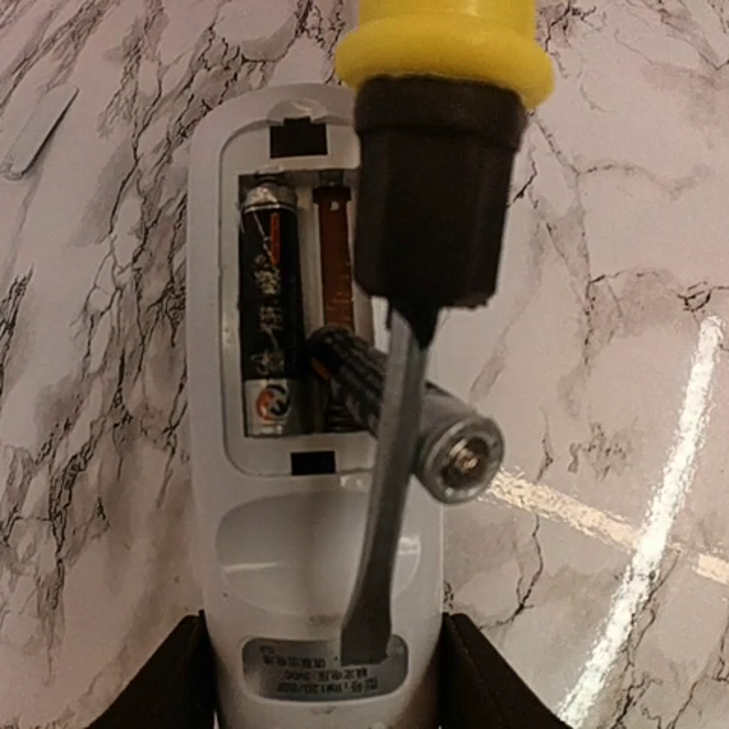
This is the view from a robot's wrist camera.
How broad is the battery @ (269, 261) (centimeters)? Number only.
1.0
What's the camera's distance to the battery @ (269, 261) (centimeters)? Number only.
8.1
